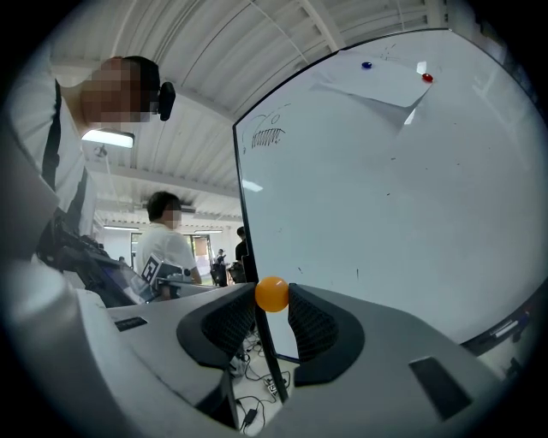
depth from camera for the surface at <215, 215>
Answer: The surface at <215, 215> sits 4.366 m from the camera.
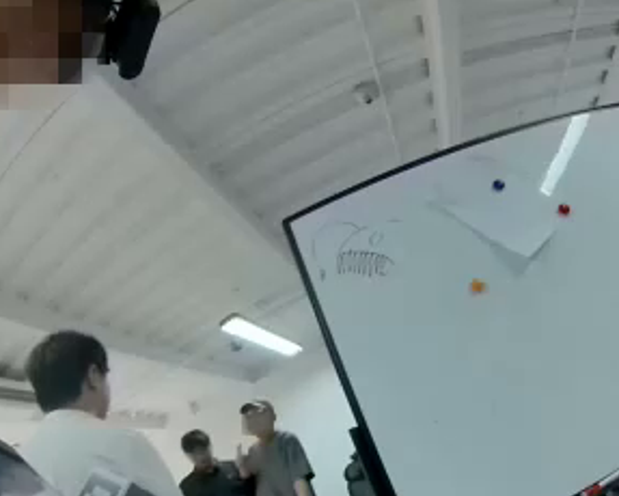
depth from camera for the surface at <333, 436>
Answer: The surface at <333, 436> sits 3.336 m from the camera.
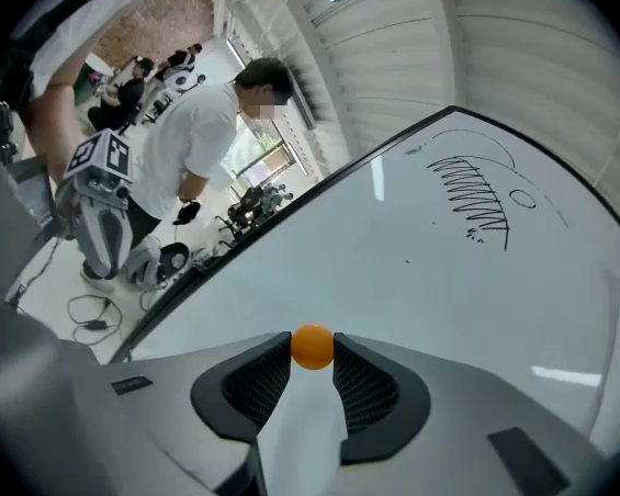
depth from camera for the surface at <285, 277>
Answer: The surface at <285, 277> sits 0.180 m from the camera.
